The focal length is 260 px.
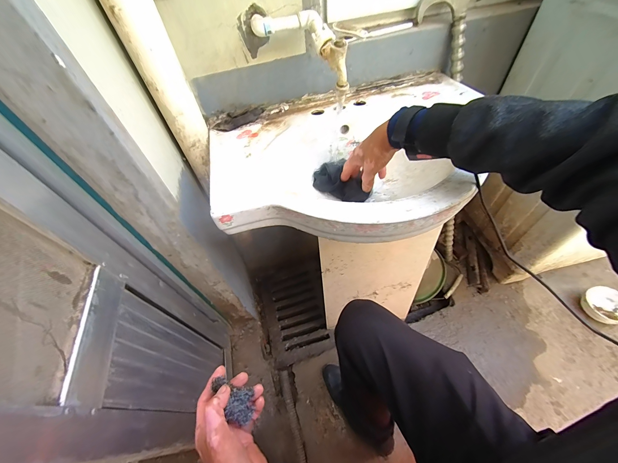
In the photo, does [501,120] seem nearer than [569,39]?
Yes

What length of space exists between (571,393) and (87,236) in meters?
1.358

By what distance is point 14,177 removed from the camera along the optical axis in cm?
31.4

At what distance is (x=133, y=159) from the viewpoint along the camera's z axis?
15.56 inches

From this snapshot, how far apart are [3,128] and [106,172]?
109 millimetres

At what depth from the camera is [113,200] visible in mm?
436

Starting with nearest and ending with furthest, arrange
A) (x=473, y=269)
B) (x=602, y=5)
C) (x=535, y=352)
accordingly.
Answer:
(x=602, y=5), (x=535, y=352), (x=473, y=269)

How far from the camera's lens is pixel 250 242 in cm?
110.6

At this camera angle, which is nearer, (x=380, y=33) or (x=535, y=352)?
(x=380, y=33)

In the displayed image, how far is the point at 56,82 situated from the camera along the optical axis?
30.0 centimetres

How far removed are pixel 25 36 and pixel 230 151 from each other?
0.998 feet

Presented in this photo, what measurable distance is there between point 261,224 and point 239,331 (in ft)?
2.199

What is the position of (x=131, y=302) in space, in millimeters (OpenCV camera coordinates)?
(-330, 131, 485)

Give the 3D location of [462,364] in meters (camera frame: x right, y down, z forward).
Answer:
(0.282, 0.244, 0.479)

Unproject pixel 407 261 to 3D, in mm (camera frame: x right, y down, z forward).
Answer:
(269, 83, 717)

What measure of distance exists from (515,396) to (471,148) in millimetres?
932

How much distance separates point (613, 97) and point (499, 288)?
3.296ft

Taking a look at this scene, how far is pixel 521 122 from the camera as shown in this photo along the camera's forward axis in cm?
28.5

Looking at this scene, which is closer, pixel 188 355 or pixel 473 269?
pixel 188 355

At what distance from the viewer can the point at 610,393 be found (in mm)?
828

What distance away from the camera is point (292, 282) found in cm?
121.2

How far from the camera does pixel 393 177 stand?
0.643 m

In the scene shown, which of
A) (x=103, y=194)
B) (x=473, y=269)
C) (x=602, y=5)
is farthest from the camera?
(x=473, y=269)
